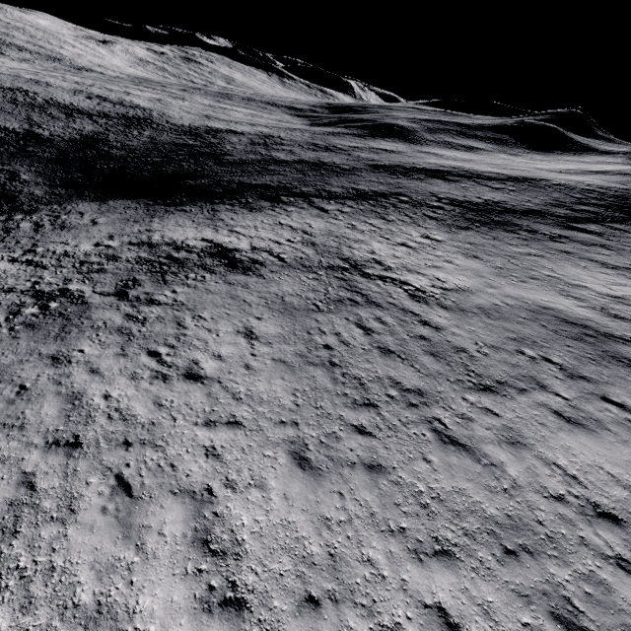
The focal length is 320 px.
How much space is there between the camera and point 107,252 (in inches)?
891

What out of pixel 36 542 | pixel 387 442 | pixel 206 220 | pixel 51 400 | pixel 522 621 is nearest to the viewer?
pixel 522 621

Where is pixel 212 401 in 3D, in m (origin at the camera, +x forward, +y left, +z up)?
(9.83, 3.21, -2.69)

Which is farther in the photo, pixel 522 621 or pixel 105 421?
pixel 105 421

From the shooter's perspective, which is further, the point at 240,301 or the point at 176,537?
the point at 240,301

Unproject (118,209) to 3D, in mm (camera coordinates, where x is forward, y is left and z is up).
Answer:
(33906, 21138, 11390)

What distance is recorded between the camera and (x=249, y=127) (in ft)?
253

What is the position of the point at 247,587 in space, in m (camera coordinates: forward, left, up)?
(5.79, 1.24, -4.99)

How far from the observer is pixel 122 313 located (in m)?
14.8

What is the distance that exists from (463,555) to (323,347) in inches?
298

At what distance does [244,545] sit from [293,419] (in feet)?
11.2

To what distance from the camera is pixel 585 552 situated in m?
6.54

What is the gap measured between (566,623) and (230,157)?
5734 centimetres

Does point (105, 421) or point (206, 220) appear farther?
point (206, 220)

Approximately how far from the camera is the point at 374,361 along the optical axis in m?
11.8

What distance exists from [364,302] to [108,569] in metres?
13.0

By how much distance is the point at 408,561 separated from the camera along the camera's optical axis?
20.5 feet

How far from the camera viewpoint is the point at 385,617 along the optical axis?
5504 millimetres

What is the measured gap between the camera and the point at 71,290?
56.0ft

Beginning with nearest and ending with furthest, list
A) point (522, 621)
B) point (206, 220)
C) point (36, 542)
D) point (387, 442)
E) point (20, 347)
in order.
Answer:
point (522, 621), point (36, 542), point (387, 442), point (20, 347), point (206, 220)

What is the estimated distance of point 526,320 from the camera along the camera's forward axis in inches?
583

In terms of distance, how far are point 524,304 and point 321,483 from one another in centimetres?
1446

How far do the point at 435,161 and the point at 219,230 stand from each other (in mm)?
43829
